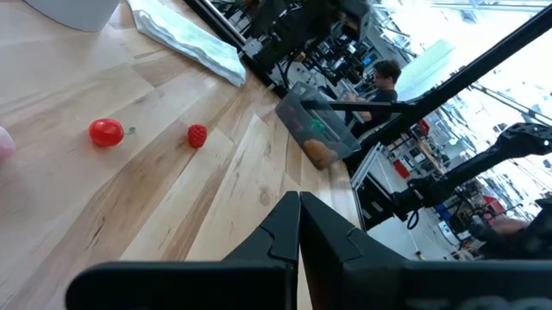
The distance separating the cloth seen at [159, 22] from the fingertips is 0.445 m.
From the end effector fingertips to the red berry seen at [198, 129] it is 0.252 m.
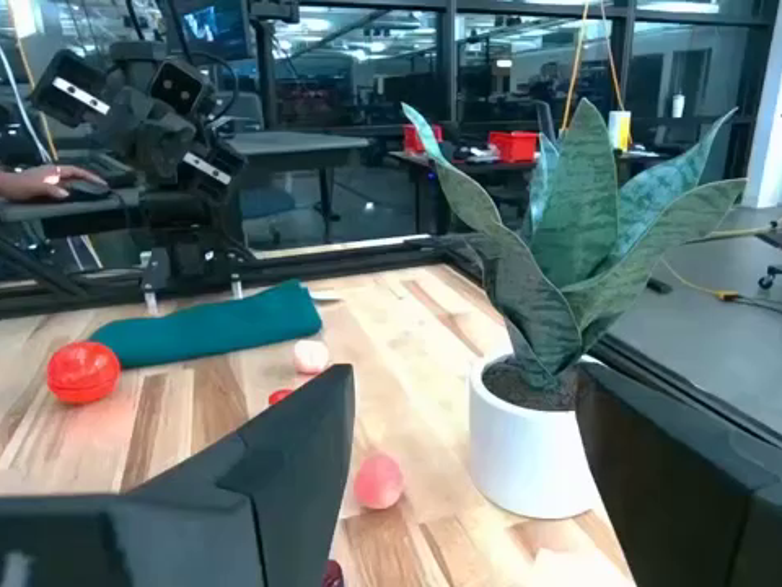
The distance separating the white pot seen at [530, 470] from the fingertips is 0.225 m.
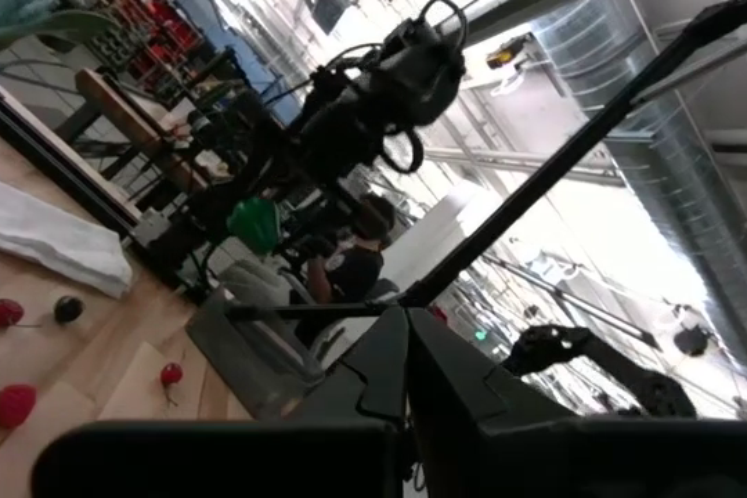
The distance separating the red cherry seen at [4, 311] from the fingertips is 0.409 m.
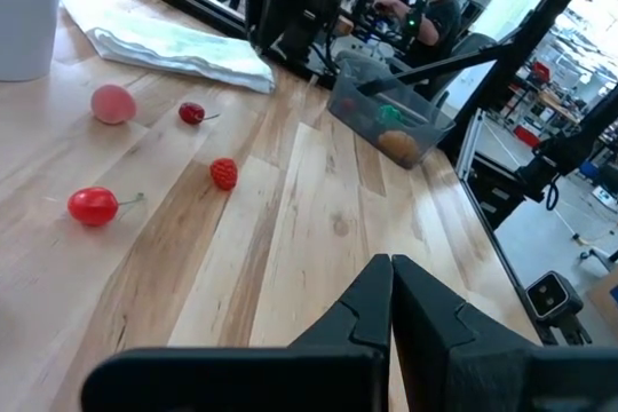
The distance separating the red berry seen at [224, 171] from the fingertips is 0.254 m.
